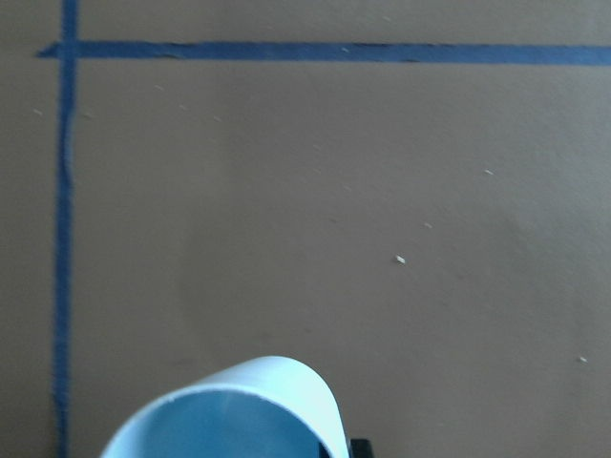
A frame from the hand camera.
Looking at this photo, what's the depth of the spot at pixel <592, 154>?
9.0in
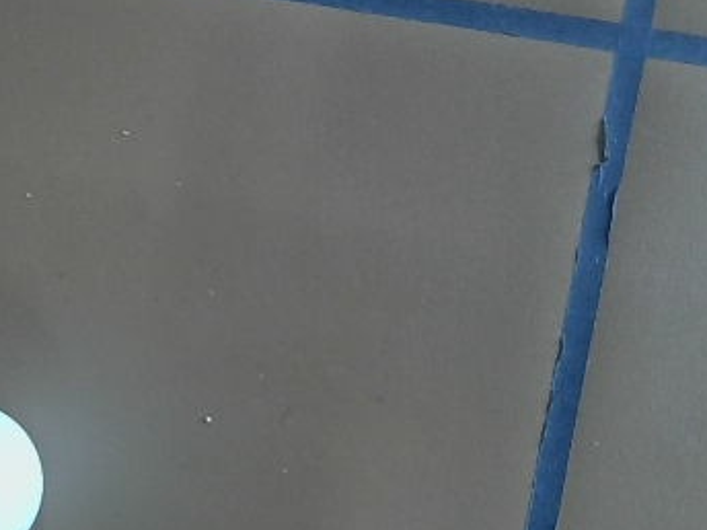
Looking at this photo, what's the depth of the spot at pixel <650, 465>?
13.0in
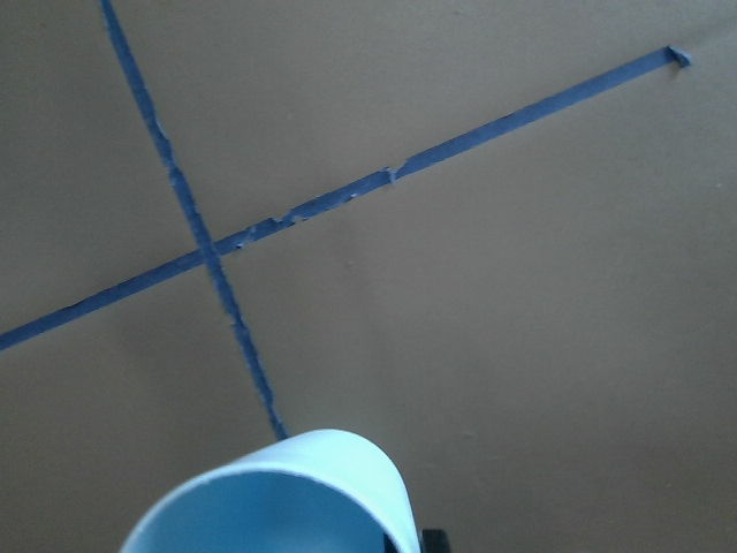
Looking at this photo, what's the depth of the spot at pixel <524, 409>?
12.6in
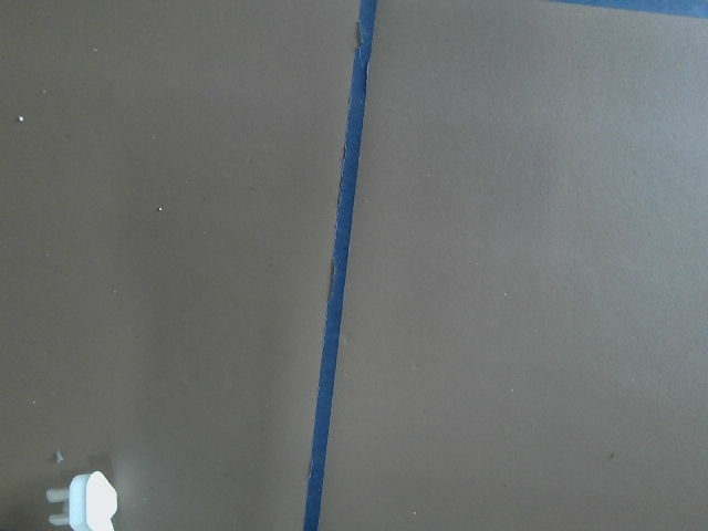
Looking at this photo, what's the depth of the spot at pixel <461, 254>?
12.9in
